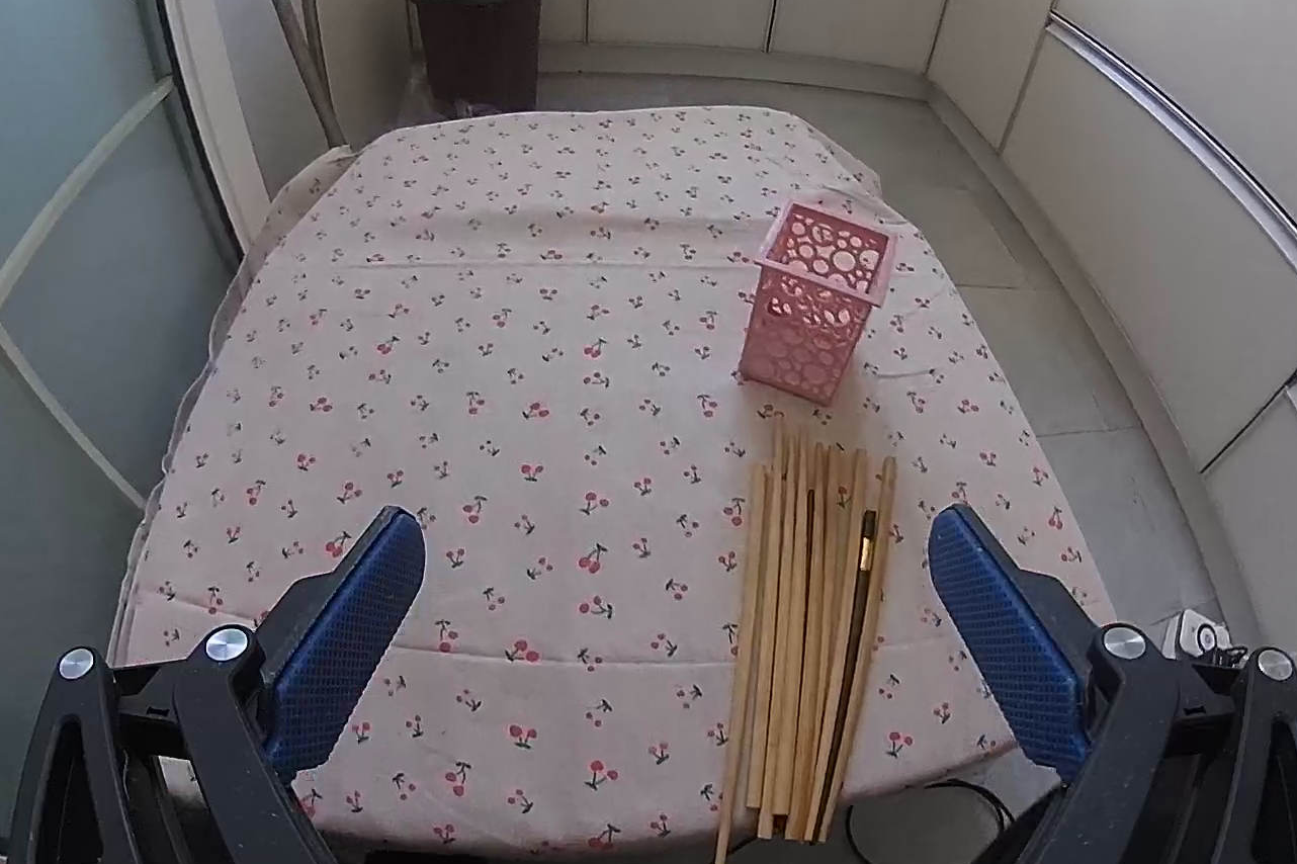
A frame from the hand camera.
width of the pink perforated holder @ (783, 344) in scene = 6.7 cm.
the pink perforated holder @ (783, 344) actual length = 12.1 cm.
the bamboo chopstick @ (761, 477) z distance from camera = 36.7 cm.
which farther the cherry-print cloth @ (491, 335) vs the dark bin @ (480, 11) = The dark bin.
